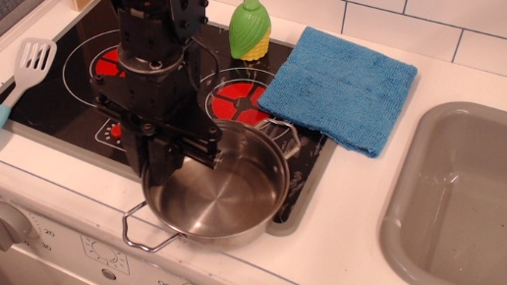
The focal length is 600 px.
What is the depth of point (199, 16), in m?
0.360
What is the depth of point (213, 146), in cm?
38.6
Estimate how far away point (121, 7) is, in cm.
33.6
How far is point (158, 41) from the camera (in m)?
0.341
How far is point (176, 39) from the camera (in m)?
0.350
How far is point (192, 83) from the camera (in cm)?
39.9
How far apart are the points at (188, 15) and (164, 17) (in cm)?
1.6
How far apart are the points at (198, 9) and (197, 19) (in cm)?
0.6
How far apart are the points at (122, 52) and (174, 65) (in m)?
0.033
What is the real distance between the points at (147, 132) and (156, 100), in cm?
4.4
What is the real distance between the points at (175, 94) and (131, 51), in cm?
4.5
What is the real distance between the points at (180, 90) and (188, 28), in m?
0.053
